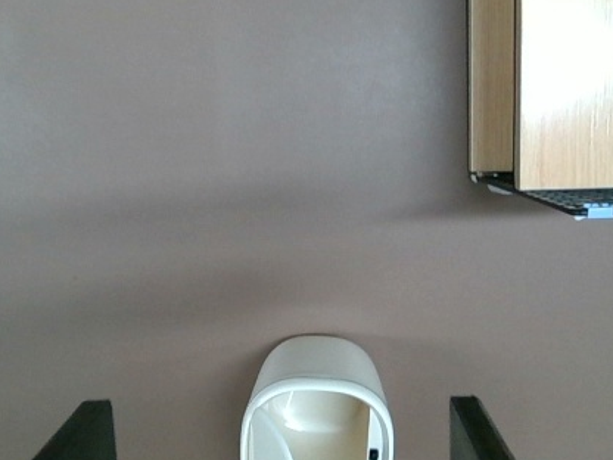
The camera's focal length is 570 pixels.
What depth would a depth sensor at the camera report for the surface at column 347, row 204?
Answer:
59.5 cm
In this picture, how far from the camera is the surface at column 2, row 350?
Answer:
63.6 cm
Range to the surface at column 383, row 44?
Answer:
56.5 cm
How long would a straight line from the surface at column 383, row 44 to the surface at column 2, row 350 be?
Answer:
52.6 cm
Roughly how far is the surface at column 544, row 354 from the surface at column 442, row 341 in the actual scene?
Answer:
11.2 cm
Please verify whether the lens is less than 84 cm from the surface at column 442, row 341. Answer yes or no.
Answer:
Yes
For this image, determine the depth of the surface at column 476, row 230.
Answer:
59.5 cm
